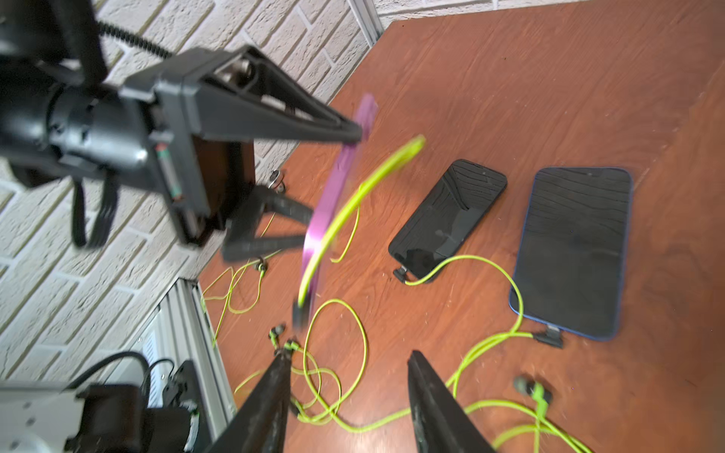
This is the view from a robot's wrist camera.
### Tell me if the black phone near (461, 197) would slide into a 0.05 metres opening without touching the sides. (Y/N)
N

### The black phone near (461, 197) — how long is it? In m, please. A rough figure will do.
0.16

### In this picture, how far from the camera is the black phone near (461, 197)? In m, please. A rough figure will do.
0.30

